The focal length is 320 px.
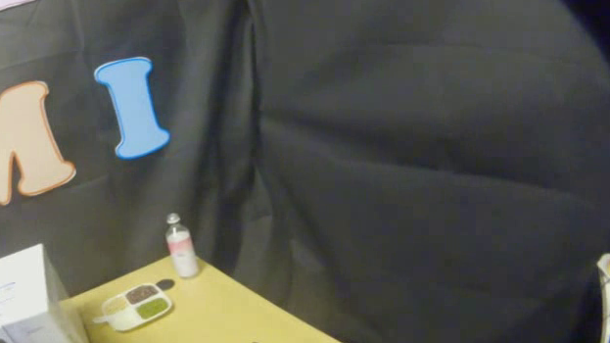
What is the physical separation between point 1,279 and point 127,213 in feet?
1.388

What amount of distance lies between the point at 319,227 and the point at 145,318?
612mm

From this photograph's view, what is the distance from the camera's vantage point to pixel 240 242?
1042 mm

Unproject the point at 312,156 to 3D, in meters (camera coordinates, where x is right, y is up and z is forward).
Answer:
(0.025, 0.051, 0.941)

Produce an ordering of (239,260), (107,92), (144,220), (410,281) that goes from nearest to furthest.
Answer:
(107,92) → (144,220) → (410,281) → (239,260)

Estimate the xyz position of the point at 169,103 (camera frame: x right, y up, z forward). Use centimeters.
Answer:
(-34.9, 22.1, 77.6)

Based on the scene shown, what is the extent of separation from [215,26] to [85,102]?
47.1 cm

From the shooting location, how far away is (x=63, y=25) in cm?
52.2

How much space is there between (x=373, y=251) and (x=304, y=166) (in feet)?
1.167

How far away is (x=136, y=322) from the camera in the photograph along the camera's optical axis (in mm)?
526

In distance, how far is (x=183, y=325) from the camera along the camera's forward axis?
542mm

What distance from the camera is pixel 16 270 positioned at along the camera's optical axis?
0.334 meters

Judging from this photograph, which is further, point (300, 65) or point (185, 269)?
point (300, 65)

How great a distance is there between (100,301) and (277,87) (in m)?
0.867

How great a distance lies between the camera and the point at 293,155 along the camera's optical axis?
97.2cm

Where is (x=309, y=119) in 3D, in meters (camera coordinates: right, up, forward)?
(0.022, 0.173, 0.921)

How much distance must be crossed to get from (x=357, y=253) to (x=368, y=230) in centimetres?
9.6

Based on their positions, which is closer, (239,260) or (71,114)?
(71,114)

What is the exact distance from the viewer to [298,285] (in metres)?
1.128

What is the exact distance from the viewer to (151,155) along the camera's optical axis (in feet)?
2.474

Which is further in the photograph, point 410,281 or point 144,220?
point 410,281

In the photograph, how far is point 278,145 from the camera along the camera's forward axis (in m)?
0.996

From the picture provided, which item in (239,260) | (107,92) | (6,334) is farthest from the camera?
(239,260)
